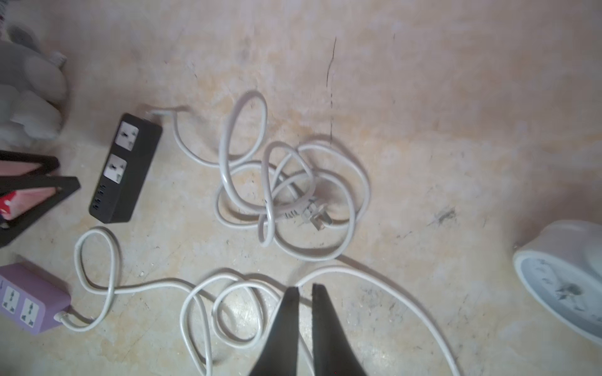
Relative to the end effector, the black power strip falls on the left.
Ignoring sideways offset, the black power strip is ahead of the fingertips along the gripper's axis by 23.6 cm.
